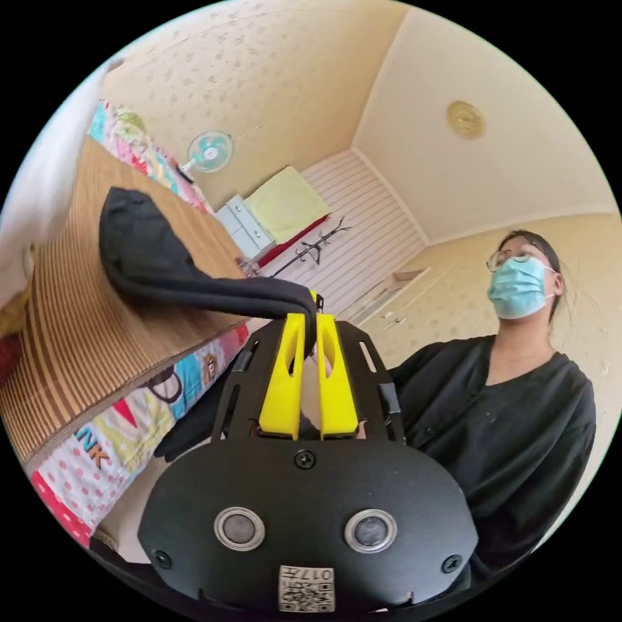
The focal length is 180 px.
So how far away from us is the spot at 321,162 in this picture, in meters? 2.259 meters
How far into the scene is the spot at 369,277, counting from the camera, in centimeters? 275.7 centimeters
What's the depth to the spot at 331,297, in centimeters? 280.1 centimeters
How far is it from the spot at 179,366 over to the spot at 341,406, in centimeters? 38.4 centimeters
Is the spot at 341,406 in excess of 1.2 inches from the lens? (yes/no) yes
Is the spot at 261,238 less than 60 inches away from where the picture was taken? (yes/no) no
